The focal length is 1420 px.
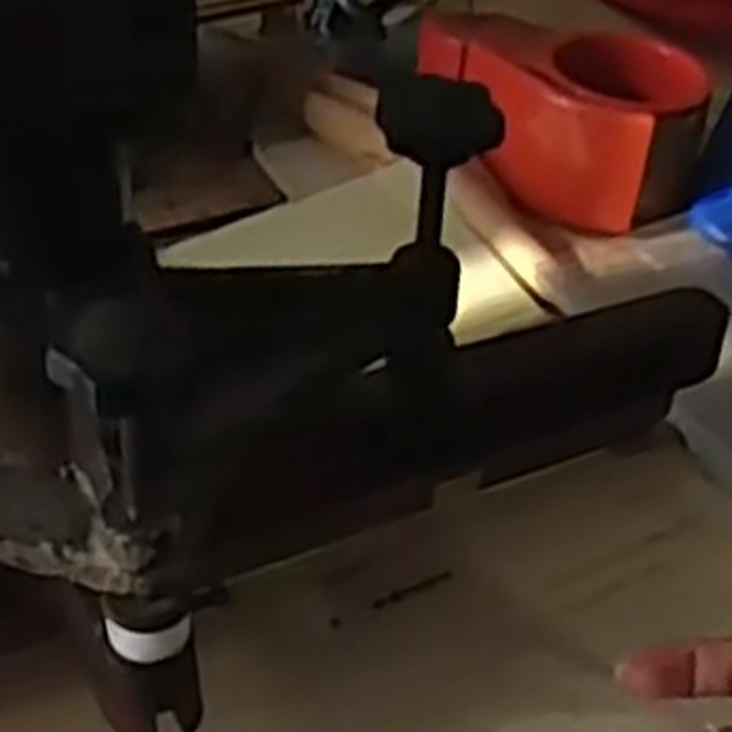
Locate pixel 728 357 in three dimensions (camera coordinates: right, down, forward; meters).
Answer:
(0.151, -0.003, 0.591)

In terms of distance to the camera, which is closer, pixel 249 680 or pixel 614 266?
pixel 249 680

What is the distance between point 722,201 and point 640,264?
2.43 inches

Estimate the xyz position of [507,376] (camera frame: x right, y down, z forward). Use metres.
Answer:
(0.049, 0.004, 0.495)

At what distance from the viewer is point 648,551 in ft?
1.622

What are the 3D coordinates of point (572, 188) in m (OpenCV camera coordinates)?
(0.095, -0.081, 0.657)

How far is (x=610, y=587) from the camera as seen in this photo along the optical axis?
475mm

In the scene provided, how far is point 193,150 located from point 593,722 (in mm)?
359

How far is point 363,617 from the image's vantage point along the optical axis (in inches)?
18.57

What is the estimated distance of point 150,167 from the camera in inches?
26.08

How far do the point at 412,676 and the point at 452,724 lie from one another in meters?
0.023

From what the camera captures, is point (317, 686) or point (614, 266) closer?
point (317, 686)

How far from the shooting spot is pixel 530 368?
502 mm

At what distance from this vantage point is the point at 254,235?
2.046 feet

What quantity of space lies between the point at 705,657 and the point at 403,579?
145mm

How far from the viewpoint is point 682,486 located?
1.751 ft

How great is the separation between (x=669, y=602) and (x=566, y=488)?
0.245 feet

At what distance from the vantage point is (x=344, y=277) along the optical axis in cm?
42.5

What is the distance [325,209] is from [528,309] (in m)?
0.101

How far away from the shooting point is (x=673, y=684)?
36.3 centimetres
